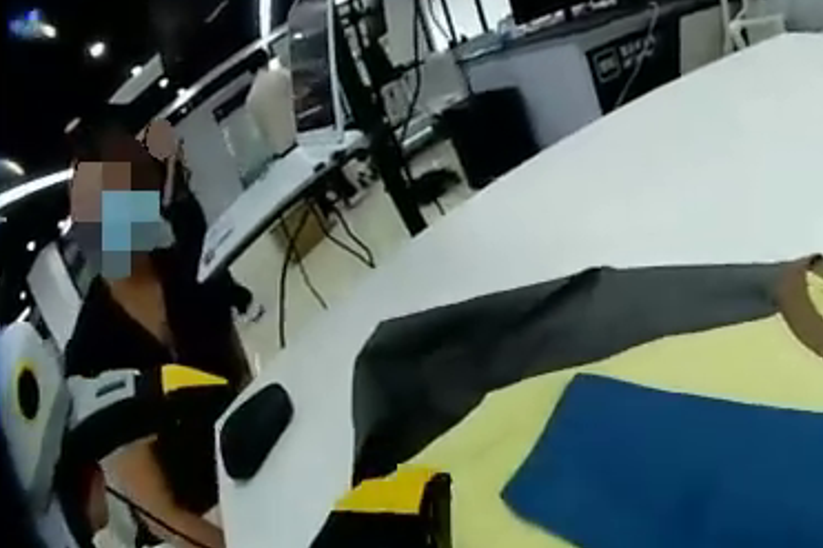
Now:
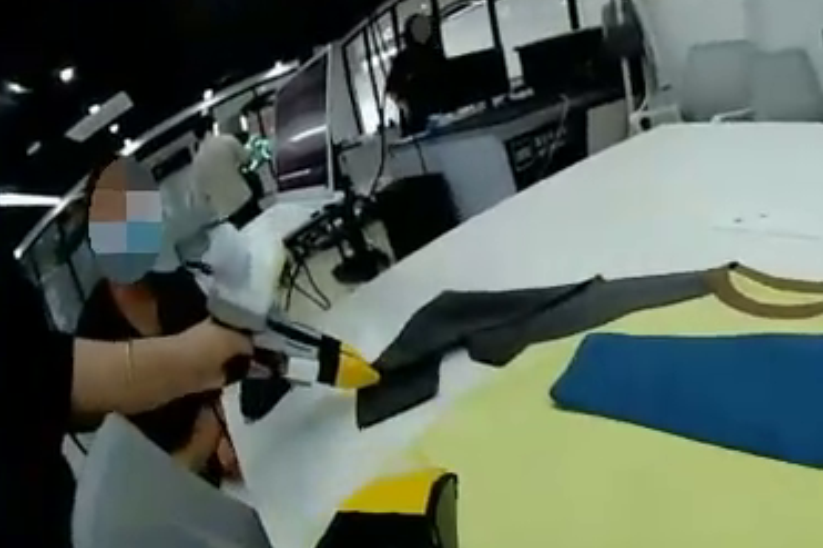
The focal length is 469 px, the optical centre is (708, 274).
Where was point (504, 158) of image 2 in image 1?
[586, 69]
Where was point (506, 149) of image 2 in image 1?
[588, 60]
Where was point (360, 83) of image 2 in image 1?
[428, 2]
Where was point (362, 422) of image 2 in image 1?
out of view
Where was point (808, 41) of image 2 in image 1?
out of view
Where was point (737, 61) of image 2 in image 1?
out of view
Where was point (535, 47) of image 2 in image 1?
out of view
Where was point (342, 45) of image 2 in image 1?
out of view
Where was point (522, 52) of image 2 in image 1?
out of view
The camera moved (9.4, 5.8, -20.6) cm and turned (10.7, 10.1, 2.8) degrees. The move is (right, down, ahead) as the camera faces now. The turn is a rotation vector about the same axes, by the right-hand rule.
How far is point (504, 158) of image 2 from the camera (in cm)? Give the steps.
Same point in image 1: (586, 69)
Lens distortion: too large to triangulate
Depth by eye ≈ 204.6 cm
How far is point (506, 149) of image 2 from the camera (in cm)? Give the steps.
Same point in image 1: (588, 60)
Lens distortion: too large to triangulate
Depth by eye ≈ 205.0 cm
